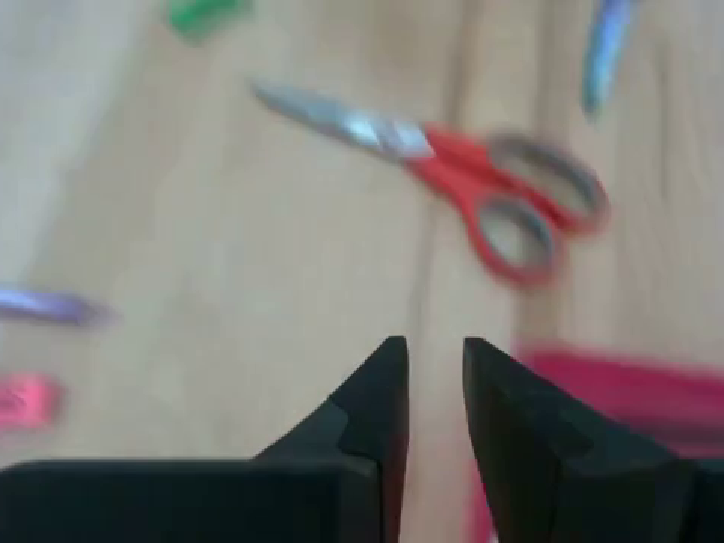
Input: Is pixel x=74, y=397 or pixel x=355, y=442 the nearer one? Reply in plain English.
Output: From the camera's viewpoint, the closer of pixel x=74, y=397 and pixel x=355, y=442 is pixel x=355, y=442.
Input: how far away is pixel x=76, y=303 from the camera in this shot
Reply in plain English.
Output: The range from the camera to pixel x=76, y=303 is 9.2 inches.
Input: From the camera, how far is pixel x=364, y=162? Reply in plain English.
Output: The camera is separated from pixel x=364, y=162 by 10.2 inches.
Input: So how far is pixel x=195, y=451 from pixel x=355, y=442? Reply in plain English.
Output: Straight-line distance, pixel x=195, y=451 to pixel x=355, y=442: 6.9 inches.
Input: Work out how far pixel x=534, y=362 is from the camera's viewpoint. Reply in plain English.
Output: The camera's distance to pixel x=534, y=362 comes out to 8.5 inches.
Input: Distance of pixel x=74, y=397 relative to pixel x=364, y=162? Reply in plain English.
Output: Pixel x=74, y=397 lies at a distance from pixel x=364, y=162 of about 6.9 inches.
